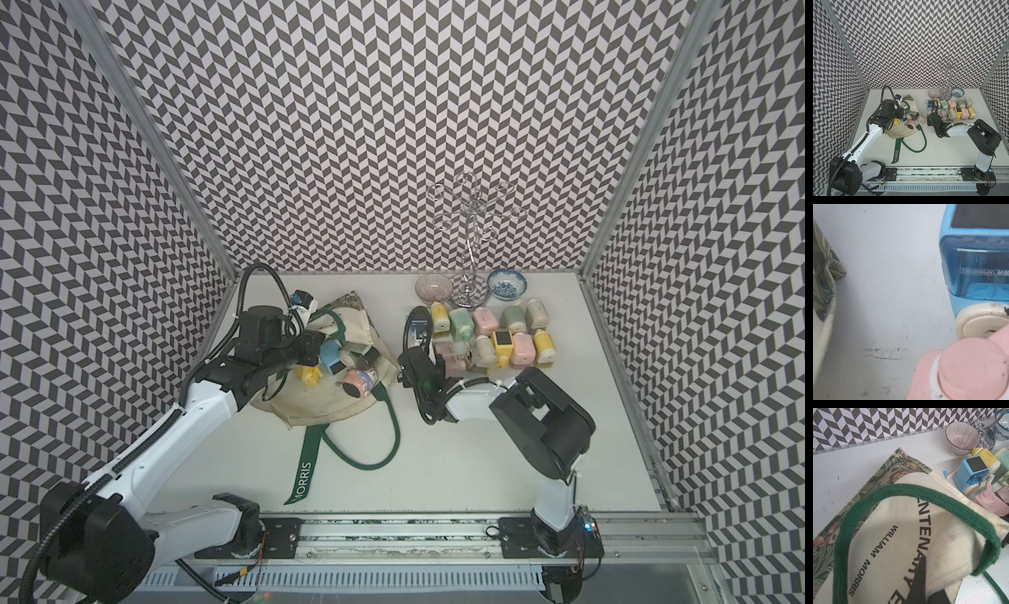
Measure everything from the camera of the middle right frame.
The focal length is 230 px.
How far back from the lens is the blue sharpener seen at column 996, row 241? 11.2 cm
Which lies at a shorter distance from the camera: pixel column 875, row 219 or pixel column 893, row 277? pixel column 893, row 277
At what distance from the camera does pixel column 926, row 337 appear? 18.8 cm
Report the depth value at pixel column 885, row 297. 22.2 cm
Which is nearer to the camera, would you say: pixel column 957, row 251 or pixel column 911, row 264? pixel column 957, row 251
